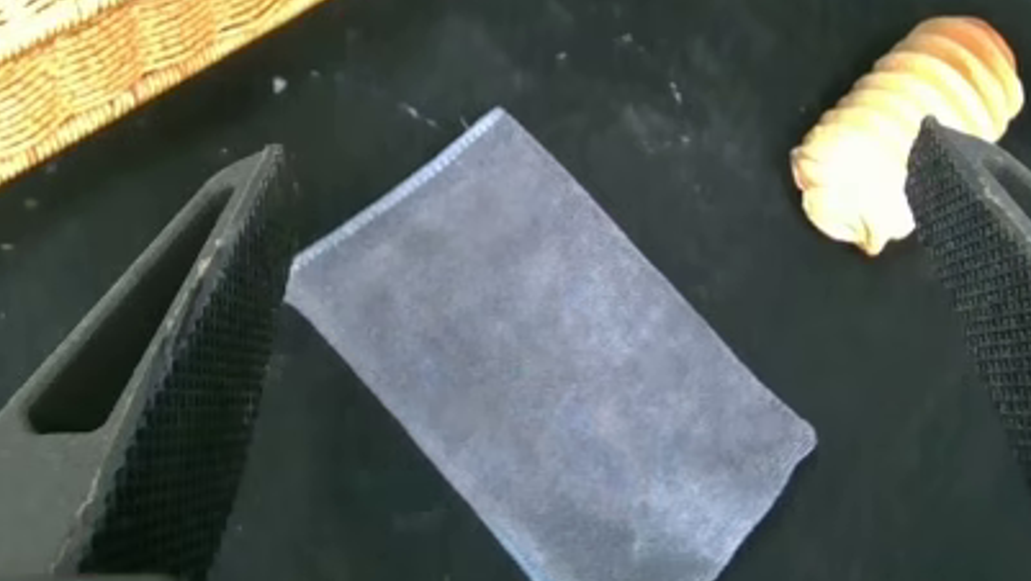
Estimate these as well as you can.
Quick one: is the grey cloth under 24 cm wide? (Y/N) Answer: Y
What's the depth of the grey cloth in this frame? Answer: Estimated at 29.6 cm.
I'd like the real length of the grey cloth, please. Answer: Around 17.8 cm, longest side.
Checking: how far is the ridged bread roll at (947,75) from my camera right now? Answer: 37.7 cm or so.
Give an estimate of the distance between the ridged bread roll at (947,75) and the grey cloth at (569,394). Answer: Around 23.0 cm, point to point.
